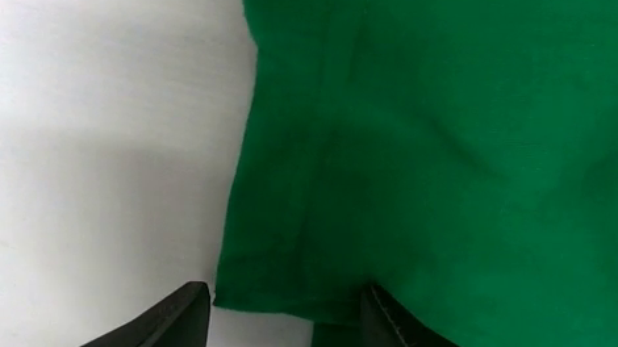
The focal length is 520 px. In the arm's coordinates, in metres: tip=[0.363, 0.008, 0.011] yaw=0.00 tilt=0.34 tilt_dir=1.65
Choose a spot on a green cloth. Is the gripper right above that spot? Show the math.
Green cloth: at (489, 126)
Going straight down, the gripper lands at: (281, 295)
Error right in the image ~ 0.049 m
Error up in the image ~ 0.053 m
Image right, in the arm's axes = (cos(yaw), sin(yaw)) = (cos(0.00), sin(0.00)) = (1.000, 0.000)
Image up, in the arm's axes = (-sin(yaw), cos(yaw)) = (0.000, 1.000)
Move = error right * image right + error up * image up = 0.049 * (1.000, 0.000) + 0.053 * (0.000, 1.000) = (0.049, 0.053) m
New position = tip + move = (0.363, 0.008) + (0.049, 0.053) = (0.412, 0.061) m
Length of the move = sqrt(0.049**2 + 0.053**2) = 0.072 m
Lined up (within 0.02 m)? 0.072 >= 0.02, so no
